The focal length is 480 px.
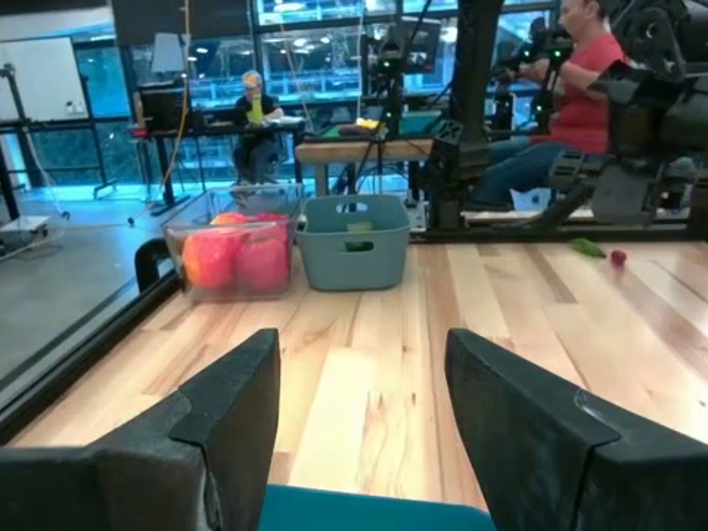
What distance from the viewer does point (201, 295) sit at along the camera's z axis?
578mm

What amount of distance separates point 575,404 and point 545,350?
0.413 metres

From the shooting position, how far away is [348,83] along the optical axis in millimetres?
4300

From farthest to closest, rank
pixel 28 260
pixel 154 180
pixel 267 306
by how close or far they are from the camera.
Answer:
pixel 154 180, pixel 28 260, pixel 267 306

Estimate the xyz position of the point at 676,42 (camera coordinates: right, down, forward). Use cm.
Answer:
(28.6, -19.9, 44.6)

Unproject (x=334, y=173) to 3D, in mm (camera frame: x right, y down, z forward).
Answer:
(-98, -428, 2227)

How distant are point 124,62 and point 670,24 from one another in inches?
196.93

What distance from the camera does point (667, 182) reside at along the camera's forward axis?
20.91 inches

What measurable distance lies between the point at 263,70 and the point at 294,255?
4147 mm

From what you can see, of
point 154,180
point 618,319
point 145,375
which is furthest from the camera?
point 154,180

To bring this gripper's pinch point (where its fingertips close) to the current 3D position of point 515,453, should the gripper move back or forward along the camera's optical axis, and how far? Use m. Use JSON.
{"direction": "back", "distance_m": 0.033}

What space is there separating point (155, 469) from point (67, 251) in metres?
4.179

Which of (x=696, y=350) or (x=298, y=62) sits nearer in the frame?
(x=696, y=350)

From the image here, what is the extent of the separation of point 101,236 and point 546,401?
439.5 cm

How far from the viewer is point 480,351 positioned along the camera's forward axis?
9.3 centimetres

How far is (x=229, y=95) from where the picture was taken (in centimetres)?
439.5

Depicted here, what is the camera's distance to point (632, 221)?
52.9cm

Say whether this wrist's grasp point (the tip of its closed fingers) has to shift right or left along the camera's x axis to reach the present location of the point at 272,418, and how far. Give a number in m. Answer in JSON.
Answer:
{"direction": "left", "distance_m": 0.018}

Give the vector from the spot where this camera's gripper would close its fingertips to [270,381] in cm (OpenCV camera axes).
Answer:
(-1.8, 0.2, -2.0)

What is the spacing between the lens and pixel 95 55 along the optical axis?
4.421m

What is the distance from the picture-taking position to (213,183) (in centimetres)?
450.7

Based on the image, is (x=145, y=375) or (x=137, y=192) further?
(x=137, y=192)

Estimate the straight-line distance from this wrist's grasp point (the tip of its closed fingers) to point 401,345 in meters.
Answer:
0.368

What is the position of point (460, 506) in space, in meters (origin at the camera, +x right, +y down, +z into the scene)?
(0.045, 0.103, 0.206)

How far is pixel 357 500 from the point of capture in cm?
21.1

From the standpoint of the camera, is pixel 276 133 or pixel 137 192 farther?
pixel 137 192

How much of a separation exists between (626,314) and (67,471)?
1.862 ft
